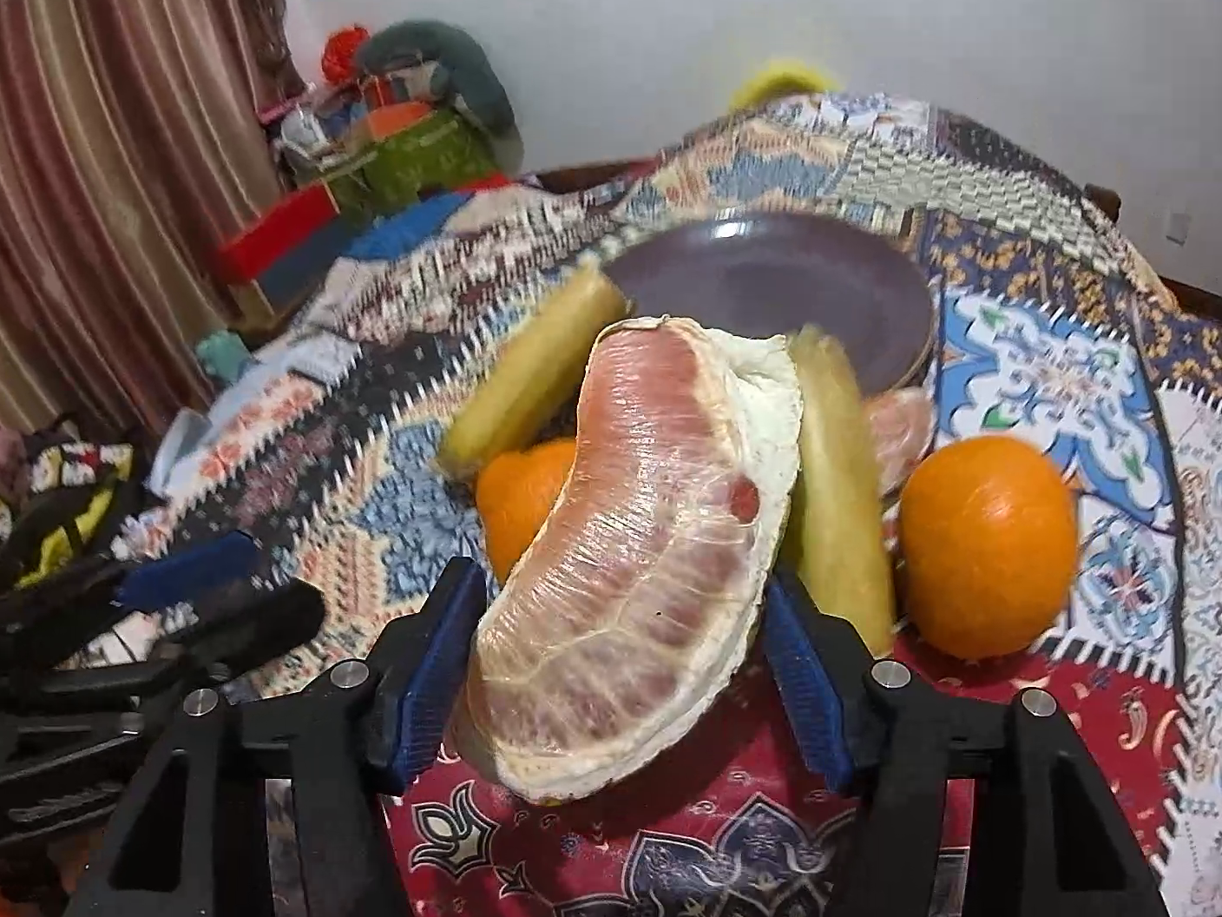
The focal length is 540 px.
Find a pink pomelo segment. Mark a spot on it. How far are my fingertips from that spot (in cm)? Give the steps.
Where the fingertips would meet: pixel (619, 587), depth ≈ 12.9 cm
Pink pomelo segment: pixel (640, 550), depth ≈ 10.3 cm
Ahead = object depth − fingertip depth = 10.3 − 12.9 = -2.6 cm
Right of the fingertips ≈ 0.4 cm
Down from the fingertips ≈ -1.5 cm
Straight-line distance = √(ahead² + right² + down²) = √((-2.6)² + 0.4² + (-1.5)²) = 3.0 cm
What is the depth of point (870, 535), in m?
0.13
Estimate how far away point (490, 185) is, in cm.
102.5
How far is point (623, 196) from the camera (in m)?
0.44
